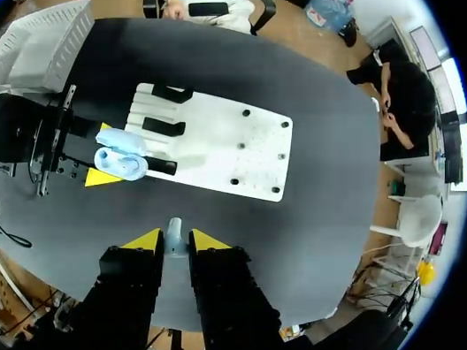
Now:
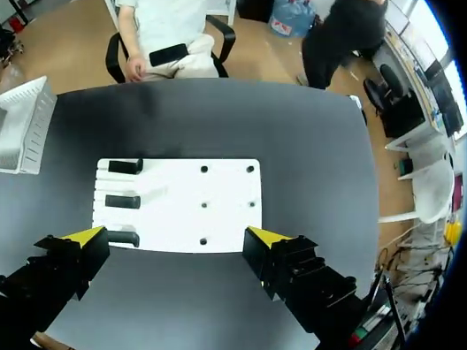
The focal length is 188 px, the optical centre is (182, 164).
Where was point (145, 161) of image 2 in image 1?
[193, 91]
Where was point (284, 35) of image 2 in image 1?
[317, 25]
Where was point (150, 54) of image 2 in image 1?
[190, 4]
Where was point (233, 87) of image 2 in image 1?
[277, 50]
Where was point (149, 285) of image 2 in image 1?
[169, 222]
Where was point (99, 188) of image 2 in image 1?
[135, 111]
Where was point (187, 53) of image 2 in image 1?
[228, 12]
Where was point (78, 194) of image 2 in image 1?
[108, 115]
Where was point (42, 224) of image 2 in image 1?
hidden
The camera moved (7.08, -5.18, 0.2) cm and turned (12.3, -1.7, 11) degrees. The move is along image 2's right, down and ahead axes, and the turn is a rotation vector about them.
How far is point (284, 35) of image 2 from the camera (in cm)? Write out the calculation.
Same point in image 1: (317, 25)
Lens distortion: too large to triangulate
Depth by eye ≈ 132.9 cm
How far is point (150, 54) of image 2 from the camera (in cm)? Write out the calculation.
Same point in image 1: (190, 4)
Lens distortion: too large to triangulate
Depth by eye ≈ 67.6 cm
